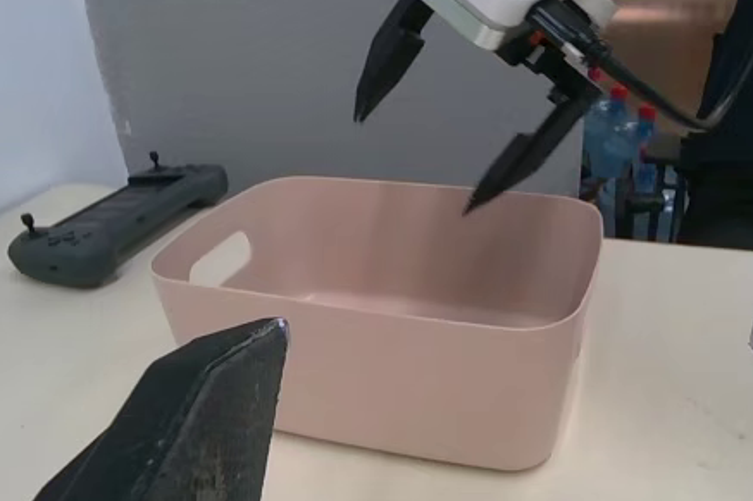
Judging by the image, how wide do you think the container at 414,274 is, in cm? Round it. 21 centimetres
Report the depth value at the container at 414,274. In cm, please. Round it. 47 centimetres
